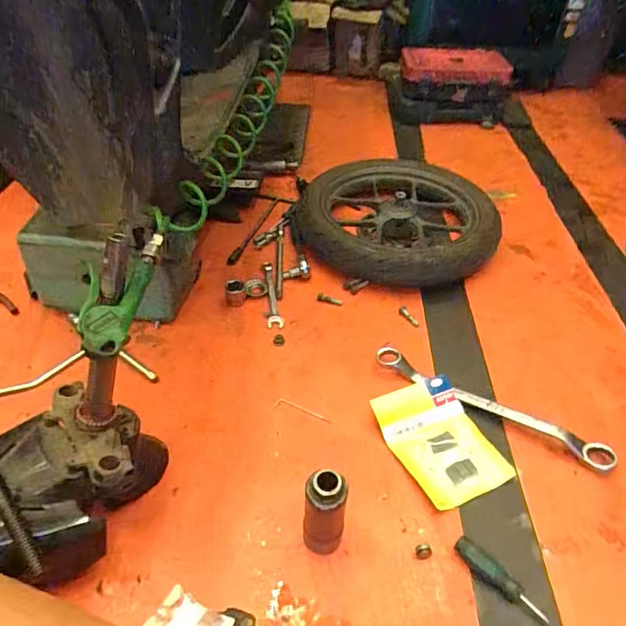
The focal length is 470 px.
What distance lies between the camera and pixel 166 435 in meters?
0.758

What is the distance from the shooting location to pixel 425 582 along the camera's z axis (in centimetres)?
60.6

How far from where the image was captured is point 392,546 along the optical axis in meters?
0.637

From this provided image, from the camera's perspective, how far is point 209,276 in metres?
1.075

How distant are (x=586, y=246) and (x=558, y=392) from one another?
59.5cm

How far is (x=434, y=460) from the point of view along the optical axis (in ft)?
2.376

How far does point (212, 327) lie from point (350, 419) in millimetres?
354

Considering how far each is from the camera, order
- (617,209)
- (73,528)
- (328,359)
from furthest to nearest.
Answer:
1. (617,209)
2. (328,359)
3. (73,528)

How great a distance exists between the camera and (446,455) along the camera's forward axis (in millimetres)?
731

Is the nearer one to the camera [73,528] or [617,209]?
[73,528]

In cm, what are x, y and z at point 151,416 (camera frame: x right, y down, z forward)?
(-27.3, 17.4, 79.0)

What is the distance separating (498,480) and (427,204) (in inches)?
27.99

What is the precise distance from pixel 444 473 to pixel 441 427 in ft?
0.258

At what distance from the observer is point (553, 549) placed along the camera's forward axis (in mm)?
638

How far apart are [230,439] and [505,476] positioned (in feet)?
1.416

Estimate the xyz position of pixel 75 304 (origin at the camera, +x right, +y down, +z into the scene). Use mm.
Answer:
(-475, -16, 938)

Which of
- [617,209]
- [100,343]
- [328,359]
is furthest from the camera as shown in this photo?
[617,209]

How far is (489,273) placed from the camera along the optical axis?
1090mm

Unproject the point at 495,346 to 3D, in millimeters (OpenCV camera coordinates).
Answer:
(356, 66, 913)

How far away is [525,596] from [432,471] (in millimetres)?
190

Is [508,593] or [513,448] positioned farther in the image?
[513,448]

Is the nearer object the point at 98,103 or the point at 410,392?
the point at 98,103

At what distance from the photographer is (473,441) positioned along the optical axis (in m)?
0.752
